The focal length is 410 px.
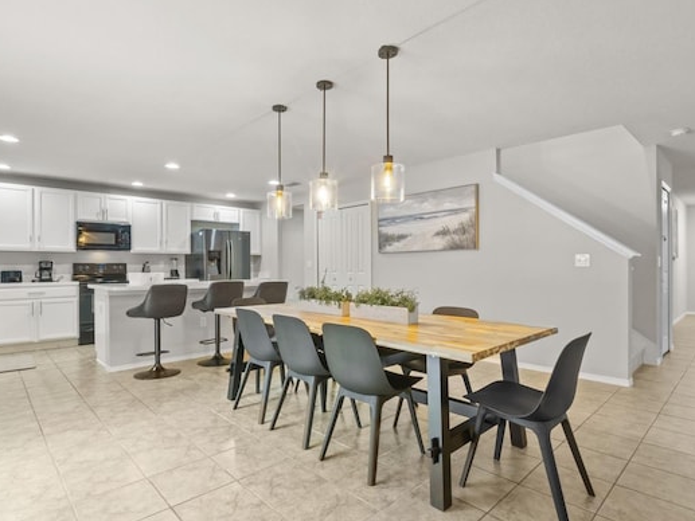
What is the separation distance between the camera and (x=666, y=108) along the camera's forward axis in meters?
3.54

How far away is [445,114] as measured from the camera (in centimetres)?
363

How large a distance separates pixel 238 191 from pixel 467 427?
5.82m

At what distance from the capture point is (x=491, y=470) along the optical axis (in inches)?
88.8

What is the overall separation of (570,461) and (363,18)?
271 cm

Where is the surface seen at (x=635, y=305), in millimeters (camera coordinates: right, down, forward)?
(3228, 514, 4773)

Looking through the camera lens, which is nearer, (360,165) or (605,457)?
(605,457)

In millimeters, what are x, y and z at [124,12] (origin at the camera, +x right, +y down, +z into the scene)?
(-1151, -1274, 2065)

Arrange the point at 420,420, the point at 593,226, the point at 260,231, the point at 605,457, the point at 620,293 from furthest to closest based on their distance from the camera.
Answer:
the point at 260,231, the point at 593,226, the point at 620,293, the point at 420,420, the point at 605,457

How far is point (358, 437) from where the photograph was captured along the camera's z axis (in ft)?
8.72

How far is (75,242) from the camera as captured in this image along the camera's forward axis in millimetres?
5787

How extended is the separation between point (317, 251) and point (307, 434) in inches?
178

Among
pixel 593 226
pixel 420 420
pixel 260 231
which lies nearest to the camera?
pixel 420 420

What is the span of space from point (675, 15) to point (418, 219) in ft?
10.7

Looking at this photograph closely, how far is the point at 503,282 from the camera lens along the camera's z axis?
4.65 meters

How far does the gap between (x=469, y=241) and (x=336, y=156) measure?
1860 millimetres

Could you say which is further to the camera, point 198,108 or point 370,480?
point 198,108

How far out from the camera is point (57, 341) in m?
5.34

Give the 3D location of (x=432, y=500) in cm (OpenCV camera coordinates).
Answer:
(39, 113, 191)

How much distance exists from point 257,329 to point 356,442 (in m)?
0.99

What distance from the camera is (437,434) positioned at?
1.92 m

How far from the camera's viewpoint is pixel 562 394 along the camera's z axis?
1.87m

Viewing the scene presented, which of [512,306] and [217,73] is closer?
[217,73]
